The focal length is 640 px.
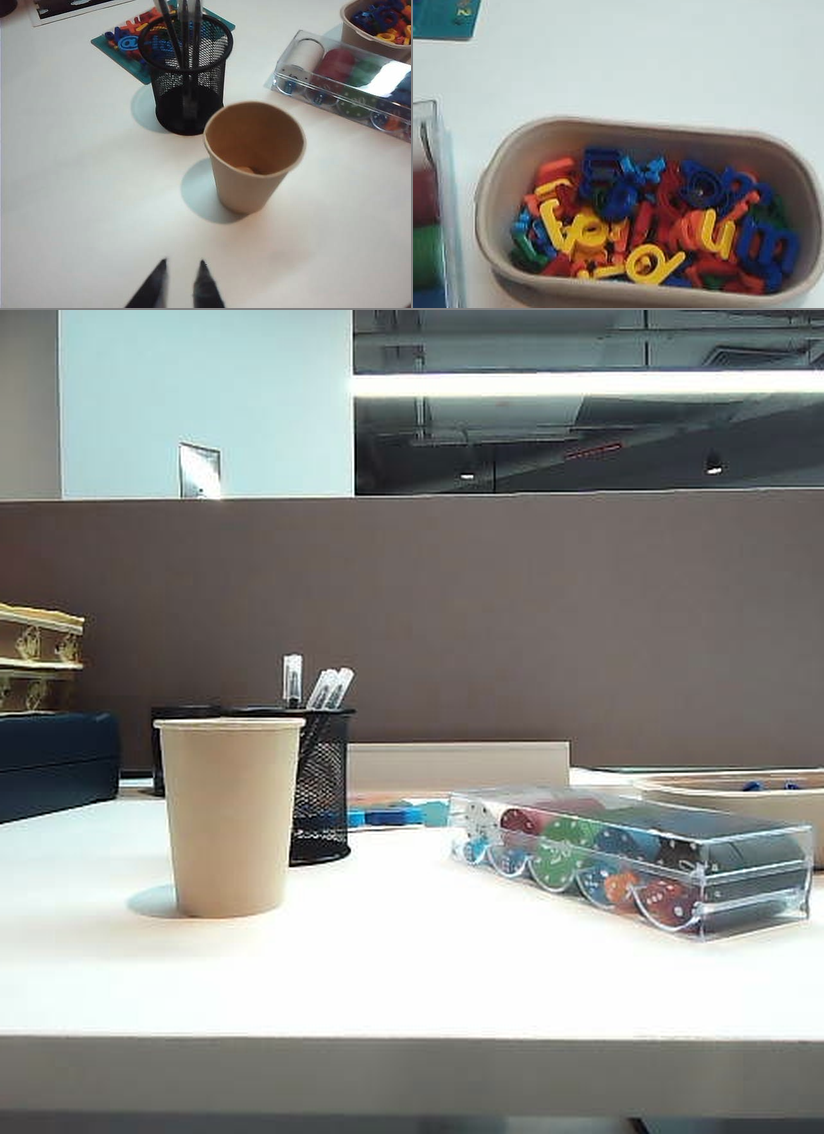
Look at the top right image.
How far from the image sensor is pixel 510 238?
369 millimetres

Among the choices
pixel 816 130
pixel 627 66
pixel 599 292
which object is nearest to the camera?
pixel 599 292

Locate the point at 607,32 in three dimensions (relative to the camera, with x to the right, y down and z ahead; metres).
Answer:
(-0.008, -0.096, 0.507)

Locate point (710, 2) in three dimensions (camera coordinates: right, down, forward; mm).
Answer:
(77, -127, 533)

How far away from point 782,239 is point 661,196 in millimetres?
72

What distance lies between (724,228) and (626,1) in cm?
24.7

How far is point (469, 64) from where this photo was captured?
48.3 centimetres

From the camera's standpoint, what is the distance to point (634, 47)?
49.8 cm

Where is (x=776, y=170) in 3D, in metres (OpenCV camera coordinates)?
(0.094, 0.010, 0.379)

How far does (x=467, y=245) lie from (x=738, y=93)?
0.724 feet

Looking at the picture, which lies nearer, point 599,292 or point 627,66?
point 599,292

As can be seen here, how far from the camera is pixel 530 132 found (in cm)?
38.1

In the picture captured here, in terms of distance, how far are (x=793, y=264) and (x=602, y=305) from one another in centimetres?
10.9

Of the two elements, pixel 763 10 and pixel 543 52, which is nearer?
pixel 543 52

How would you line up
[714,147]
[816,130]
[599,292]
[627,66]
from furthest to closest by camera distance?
[627,66]
[816,130]
[714,147]
[599,292]

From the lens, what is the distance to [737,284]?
1.169 feet

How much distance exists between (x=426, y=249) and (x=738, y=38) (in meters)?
0.293

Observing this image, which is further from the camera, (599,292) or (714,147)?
(714,147)

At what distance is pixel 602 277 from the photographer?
0.350 metres

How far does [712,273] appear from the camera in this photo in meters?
0.350

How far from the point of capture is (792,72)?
483 millimetres

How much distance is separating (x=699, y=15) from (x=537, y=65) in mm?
140

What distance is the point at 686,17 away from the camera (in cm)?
52.1
